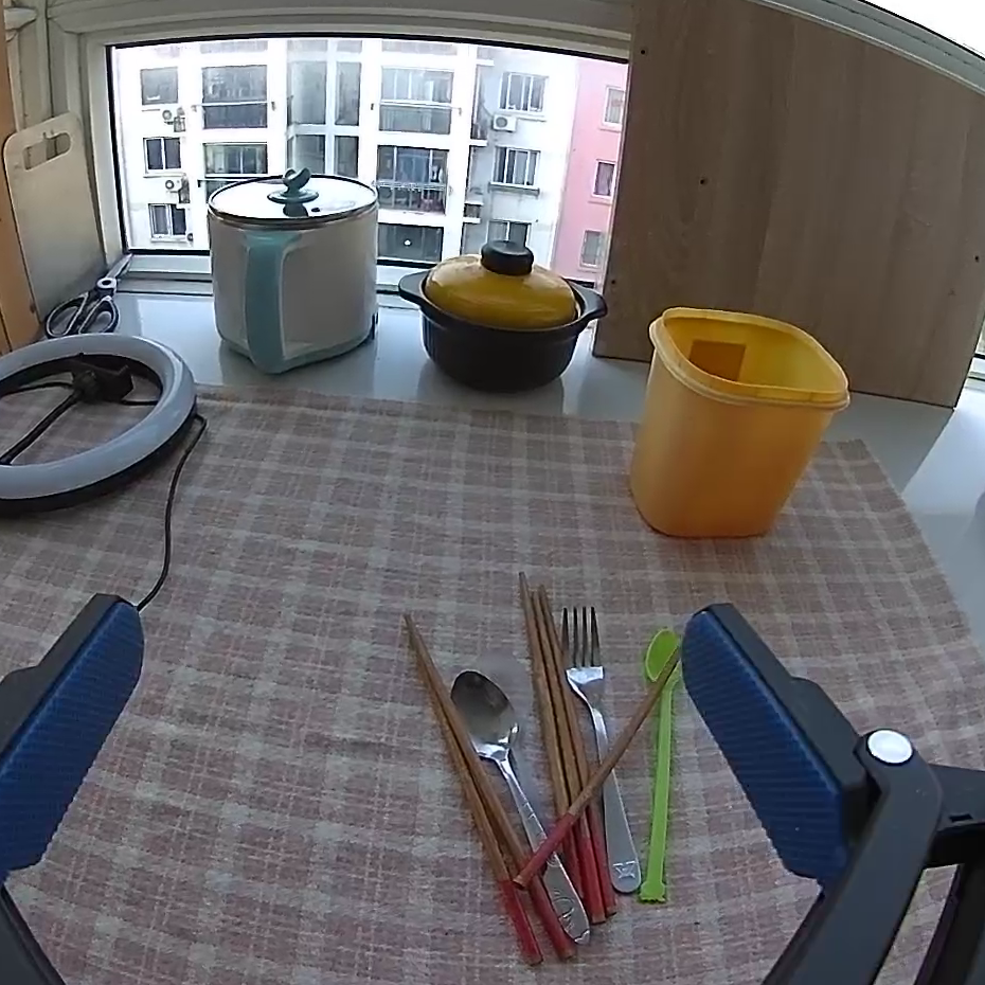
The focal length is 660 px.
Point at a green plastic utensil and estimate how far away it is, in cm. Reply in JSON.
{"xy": [663, 647], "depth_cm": 36.8}
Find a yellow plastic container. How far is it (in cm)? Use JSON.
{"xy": [746, 394], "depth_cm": 37.0}
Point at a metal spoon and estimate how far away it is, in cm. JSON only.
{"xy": [486, 710], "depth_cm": 33.5}
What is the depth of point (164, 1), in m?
0.571
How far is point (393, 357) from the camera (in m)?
0.657
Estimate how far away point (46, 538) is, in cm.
42.3
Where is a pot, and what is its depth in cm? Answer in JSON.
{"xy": [498, 317], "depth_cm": 57.4}
